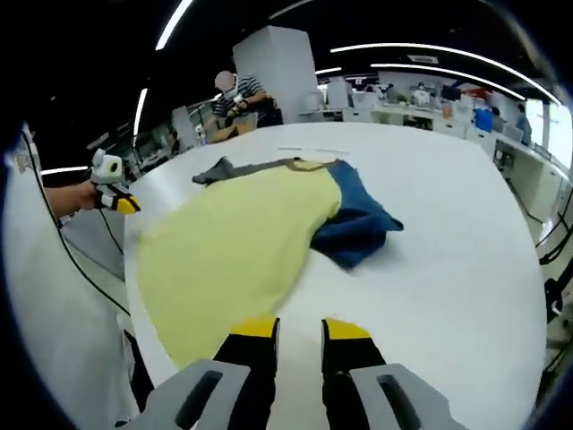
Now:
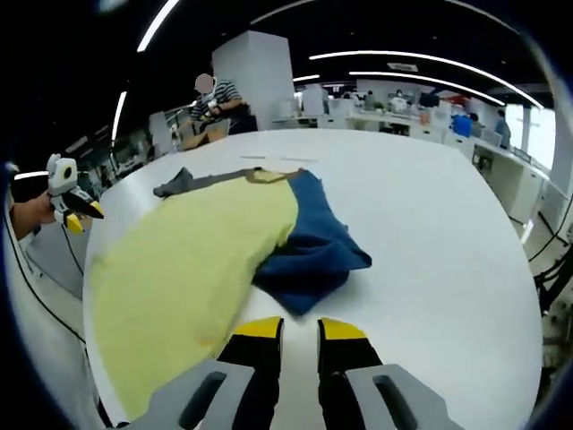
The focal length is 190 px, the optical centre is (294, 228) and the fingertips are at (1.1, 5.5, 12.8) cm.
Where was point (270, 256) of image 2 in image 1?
[324, 225]
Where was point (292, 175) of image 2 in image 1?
[330, 164]
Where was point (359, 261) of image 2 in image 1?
[394, 225]
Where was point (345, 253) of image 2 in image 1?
[383, 220]
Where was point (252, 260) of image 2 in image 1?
[309, 230]
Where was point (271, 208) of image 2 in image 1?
[316, 190]
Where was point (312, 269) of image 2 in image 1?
[360, 232]
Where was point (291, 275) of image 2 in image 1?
[342, 239]
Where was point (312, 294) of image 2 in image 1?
[360, 251]
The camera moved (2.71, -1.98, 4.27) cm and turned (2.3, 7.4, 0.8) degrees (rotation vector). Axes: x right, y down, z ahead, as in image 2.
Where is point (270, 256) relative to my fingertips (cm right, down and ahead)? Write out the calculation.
Same point in image 1: (324, 225)
Lens distortion: small
Corrected for the turn = (324, 225) rotated by (-2.3, -7.4, -0.8) degrees = (299, 232)
Disparity in x = 299 - 270 = 29 px
Pixels from centre = 299 - 294 = 5 px
Depth = (focal length * move right - pixels from centre * move ahead) / disparity = (190 * 2.71 - 5 * 4.27) / 29 = (514.9 - 21.35) / 29 = 493.55 / 29 = 17.0 cm
Right of the camera = (x - centre x) * depth / focal length = (270 - 294) * 17.0 / 190 = -2.1 cm
Down from the camera = (y - centre y) * depth / focal length = (256 - 228) * 17.0 / 190 = 2.5 cm
Offset = (right, down, depth) - fingertips = (-2.1, 2.5, 17.0) - (1.1, 5.5, 12.8) = (-3.2, -3.0, 4.2) cm
If I closed now, would that point be between the fingertips? no
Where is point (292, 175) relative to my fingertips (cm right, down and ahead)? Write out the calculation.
Same point in image 1: (330, 164)
Lens distortion: too large to triangulate
Depth ~ 34.6 cm
Right of the camera ~ -0.5 cm
Down from the camera ~ -10.0 cm
Offset = (right, down, depth) - fingertips = (-0.5, -10.0, 34.6) - (1.1, 5.5, 12.8) = (-1.6, -15.5, 21.8) cm
If I closed now, would that point be between the fingertips? no
